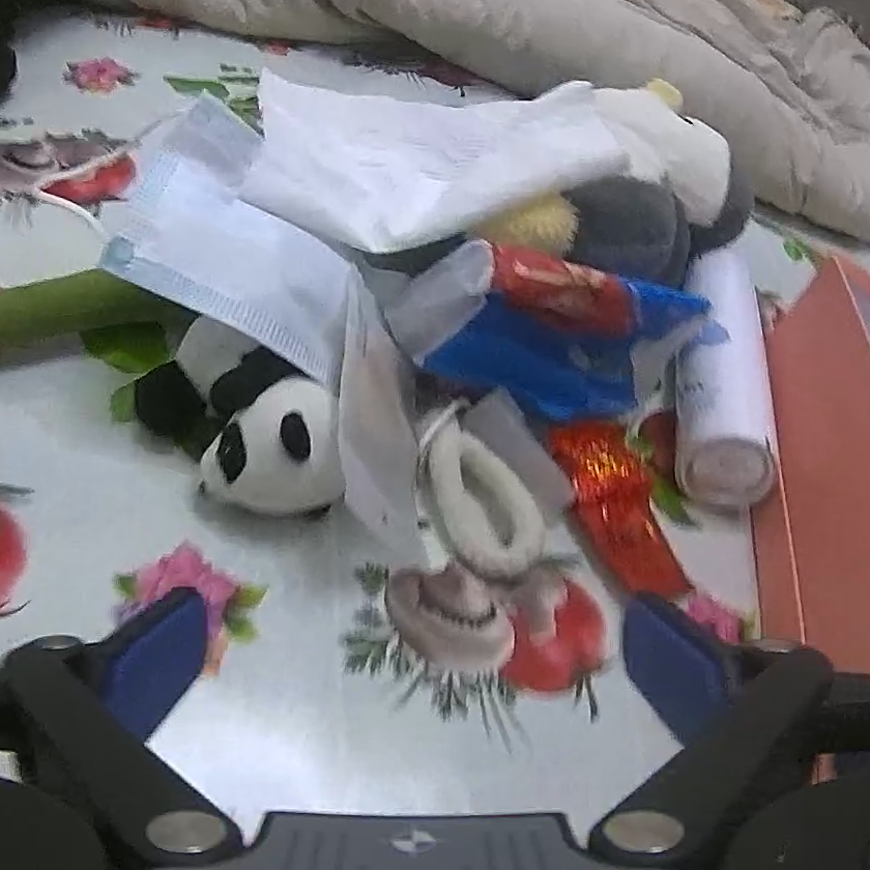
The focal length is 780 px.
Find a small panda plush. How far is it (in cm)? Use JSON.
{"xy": [226, 390], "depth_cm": 30.4}
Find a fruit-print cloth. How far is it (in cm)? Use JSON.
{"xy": [19, 512], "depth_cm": 28.4}
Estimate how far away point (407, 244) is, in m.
0.34
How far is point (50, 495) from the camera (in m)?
0.29
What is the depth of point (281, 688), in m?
0.28
